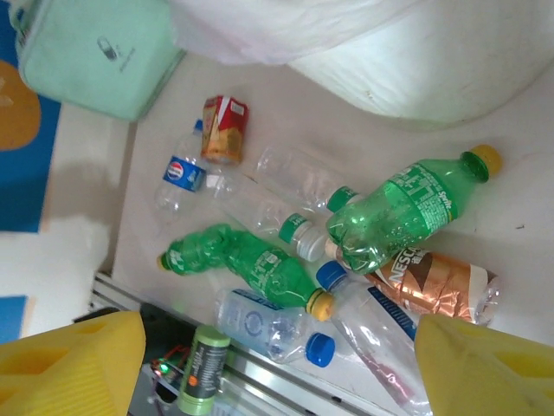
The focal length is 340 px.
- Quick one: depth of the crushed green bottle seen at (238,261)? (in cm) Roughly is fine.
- 42 centimeters
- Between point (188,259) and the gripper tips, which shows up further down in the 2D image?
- The gripper tips
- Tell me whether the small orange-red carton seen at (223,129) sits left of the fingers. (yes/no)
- Yes
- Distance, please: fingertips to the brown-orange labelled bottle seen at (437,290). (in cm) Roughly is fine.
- 22 centimeters
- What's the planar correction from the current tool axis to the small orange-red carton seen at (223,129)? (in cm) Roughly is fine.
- Left: 8 centimeters; down: 4 centimeters
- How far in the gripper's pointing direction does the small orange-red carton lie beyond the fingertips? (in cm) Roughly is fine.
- 41 centimeters
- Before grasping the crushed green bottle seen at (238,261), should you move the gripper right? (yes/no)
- No
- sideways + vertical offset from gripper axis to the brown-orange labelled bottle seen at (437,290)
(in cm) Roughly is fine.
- Right: 13 centimeters; down: 11 centimeters
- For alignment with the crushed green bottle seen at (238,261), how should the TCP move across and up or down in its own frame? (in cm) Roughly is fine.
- Left: 5 centimeters; down: 17 centimeters
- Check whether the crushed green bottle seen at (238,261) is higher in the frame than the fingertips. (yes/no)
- Yes
